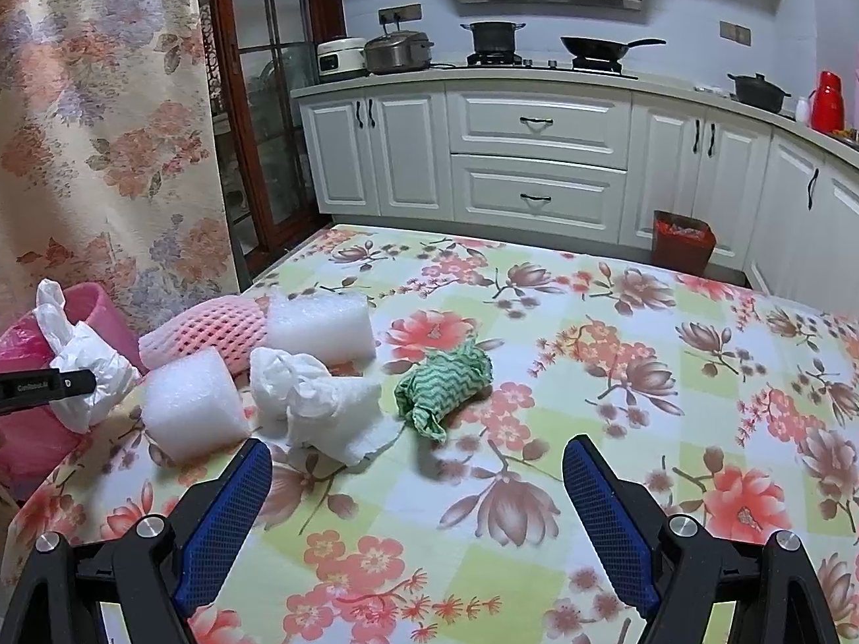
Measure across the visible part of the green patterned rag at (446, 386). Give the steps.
Real span ~ 4.3 cm
Edges: (422, 361), (464, 404)
Span in pixels = sqrt((464 - 422)**2 + (404 - 361)**2) = 60 px
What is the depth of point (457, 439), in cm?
26.7
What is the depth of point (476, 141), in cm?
152.6
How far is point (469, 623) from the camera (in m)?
0.17
